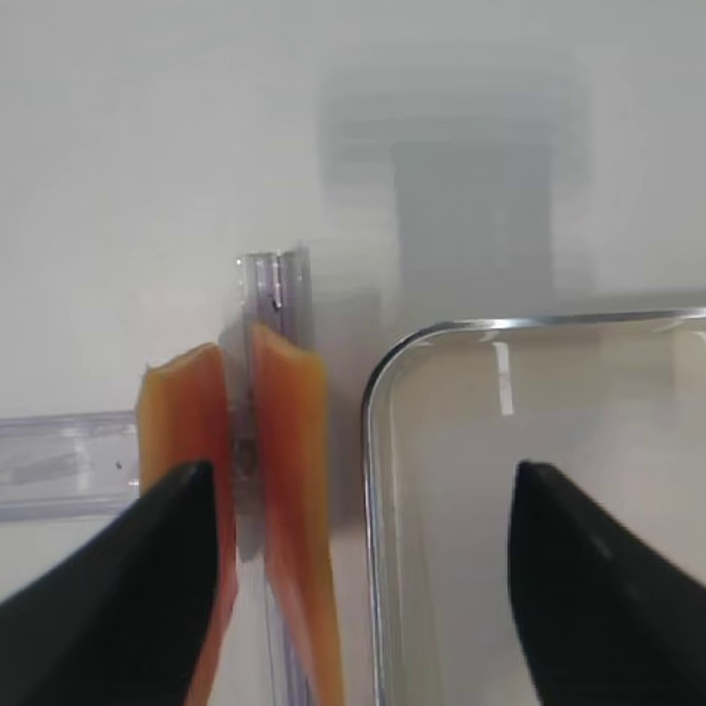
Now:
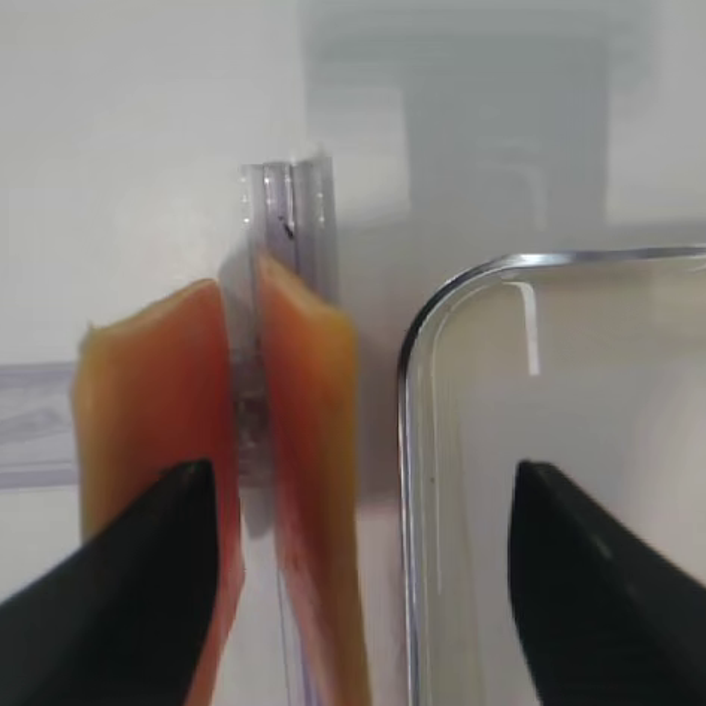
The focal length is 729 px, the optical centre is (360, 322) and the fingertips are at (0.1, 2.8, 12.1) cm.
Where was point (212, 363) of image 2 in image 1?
[216, 409]
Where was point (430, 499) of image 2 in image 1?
[391, 526]
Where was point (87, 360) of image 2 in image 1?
[144, 388]
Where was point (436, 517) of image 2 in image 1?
[396, 540]
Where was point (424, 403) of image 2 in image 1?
[385, 443]
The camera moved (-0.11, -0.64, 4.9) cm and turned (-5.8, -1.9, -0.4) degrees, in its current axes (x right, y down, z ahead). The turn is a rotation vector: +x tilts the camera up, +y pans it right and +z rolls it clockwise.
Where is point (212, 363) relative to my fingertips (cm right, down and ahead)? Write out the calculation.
Same point in image 1: (216, 409)
Lens distortion: small
Corrected for the turn = (216, 409) rotated by (5.8, 1.9, 0.4) degrees = (242, 334)
Disparity in x = 242 - 212 = 30 px
Pixels from centre = 242 - 360 = -118 px
Depth = (focal length * move right - pixels from centre * move ahead) / disparity = (729 * (-0.11) - (-118) * 4.9) / 30 = (-80.19 - (-578.2)) / 30 = 498.01 / 30 = 16.6 cm
Right of the camera = (x - centre x) * depth / focal length = (212 - 360) * 16.6 / 729 = -3.4 cm
Down from the camera = (y - centre y) * depth / focal length = (363 - 322) * 16.6 / 729 = 0.9 cm
From the fingertips = (right, down, depth) - fingertips = (-3.4, 0.9, 16.6) - (0.1, 2.8, 12.1) = (-3.5, -1.9, 4.5) cm
Between the fingers? no
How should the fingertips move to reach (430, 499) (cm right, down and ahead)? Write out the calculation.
Same point in image 1: (391, 526)
Lens distortion: small
Corrected for the turn = (391, 526) rotated by (5.8, 1.9, 0.4) degrees = (413, 449)
Disparity in y = 449 - 499 = -50 px
Pixels from centre = 449 - 322 = 127 px
Depth = (focal length * move down - pixels from centre * move ahead) / disparity = (729 * (-0.64) - 127 * 4.9) / (-50) = (-466.56 - 622.3) / (-50) = -1088.86 / (-50) = 21.8 cm
Right of the camera = (x - centre x) * depth / focal length = (430 - 360) * 21.8 / 729 = 2.1 cm
Down from the camera = (y - centre y) * depth / focal length = (499 - 322) * 21.8 / 729 = 5.3 cm
From the fingertips = (right, down, depth) - fingertips = (2.1, 5.3, 21.8) - (0.1, 2.8, 12.1) = (2.0, 2.5, 9.7) cm
Between the fingers? no
